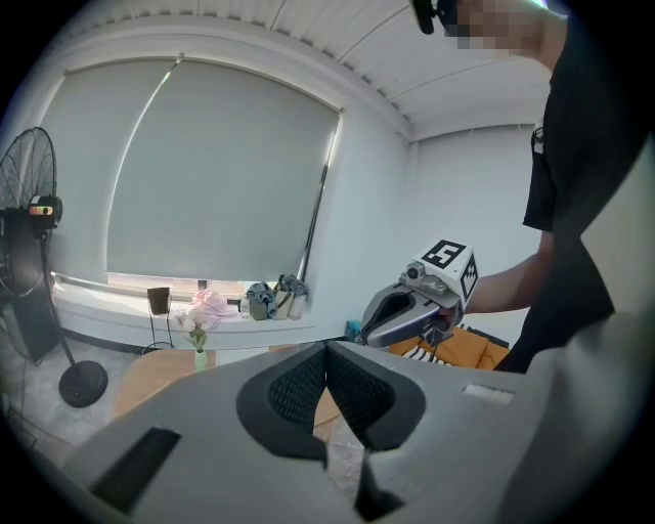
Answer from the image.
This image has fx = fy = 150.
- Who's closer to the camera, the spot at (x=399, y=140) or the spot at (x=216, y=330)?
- Between the spot at (x=399, y=140) and the spot at (x=216, y=330), the lens is nearest to the spot at (x=216, y=330).
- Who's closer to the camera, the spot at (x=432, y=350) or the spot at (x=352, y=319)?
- Between the spot at (x=432, y=350) and the spot at (x=352, y=319), the lens is nearest to the spot at (x=432, y=350).
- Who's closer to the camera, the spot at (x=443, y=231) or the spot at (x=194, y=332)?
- Between the spot at (x=443, y=231) and the spot at (x=194, y=332), the lens is nearest to the spot at (x=194, y=332).
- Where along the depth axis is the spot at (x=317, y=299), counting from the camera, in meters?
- Looking through the camera, the spot at (x=317, y=299) is about 1.42m away.
